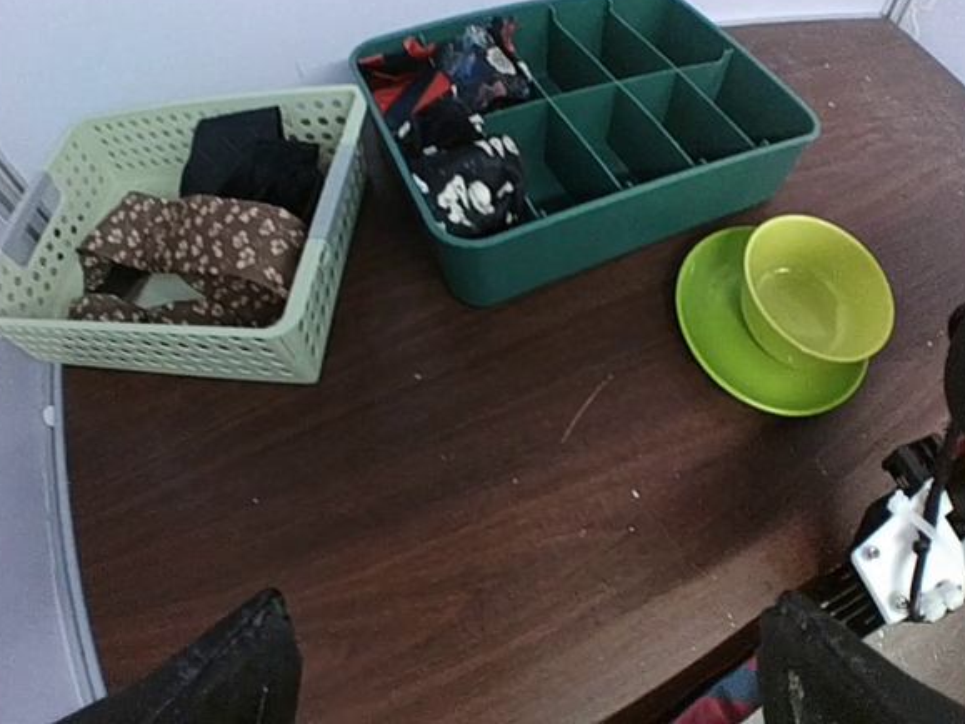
[INFO] lateral move to align with the dark green divided tray near (642, 199): 0.07 meters to the right
[INFO] lateral move to align with the lime plate near (709, 316): 0.12 meters to the right
[INFO] lateral move to align with the lime bowl near (817, 282): 0.21 meters to the right
[INFO] forward gap from the jaw tips along the tool axis to the dark green divided tray near (642, 199): 0.27 meters
[INFO] viewer distance to the lime plate near (709, 316): 0.37 meters
